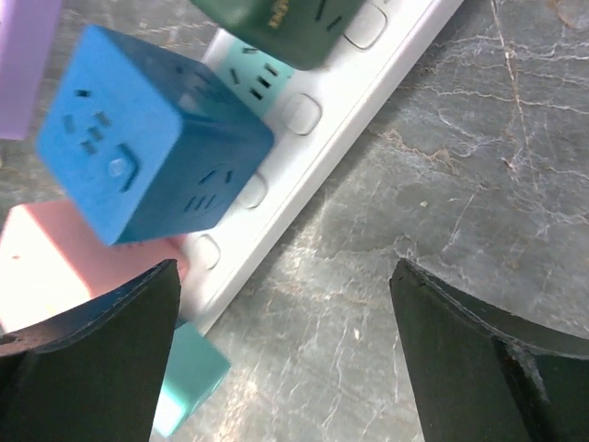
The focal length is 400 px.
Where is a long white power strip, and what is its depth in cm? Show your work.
Position in the image: (330, 98)
Endpoints: (261, 112), (333, 168)
Apparent span = sqrt((333 - 261)^2 + (168 - 112)^2) = 91 px
Physical span: about 4.0 cm
Depth = focal length * physical span / apparent span = 400 * 4.0 / 91 = 17.6 cm
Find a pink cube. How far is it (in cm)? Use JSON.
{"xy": [54, 267], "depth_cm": 16.3}
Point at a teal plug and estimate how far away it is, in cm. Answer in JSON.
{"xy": [198, 364], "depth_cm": 18.3}
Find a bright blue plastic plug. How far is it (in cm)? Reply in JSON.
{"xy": [155, 145], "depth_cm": 12.9}
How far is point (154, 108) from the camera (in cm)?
12.8
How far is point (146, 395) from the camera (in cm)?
11.2
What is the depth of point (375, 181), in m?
0.19
